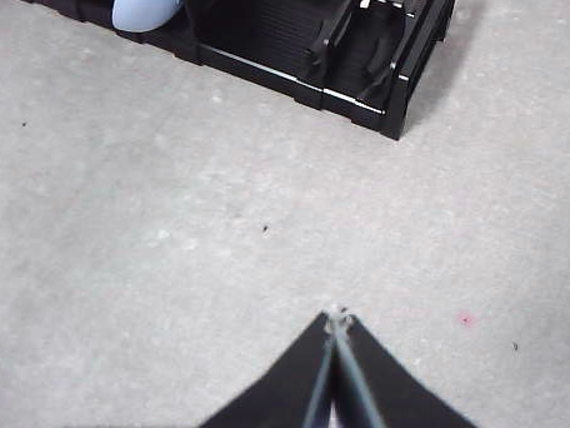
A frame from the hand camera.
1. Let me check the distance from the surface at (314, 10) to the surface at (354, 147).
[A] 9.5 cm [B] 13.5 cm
B
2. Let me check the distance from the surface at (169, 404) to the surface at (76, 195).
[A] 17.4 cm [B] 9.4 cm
A
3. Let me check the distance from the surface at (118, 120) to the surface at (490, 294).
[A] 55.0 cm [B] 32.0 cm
B
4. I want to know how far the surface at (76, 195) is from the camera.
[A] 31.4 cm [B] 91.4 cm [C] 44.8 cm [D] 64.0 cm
C
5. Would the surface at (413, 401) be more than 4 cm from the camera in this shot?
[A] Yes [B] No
A
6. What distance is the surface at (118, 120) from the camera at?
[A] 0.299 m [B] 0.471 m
B
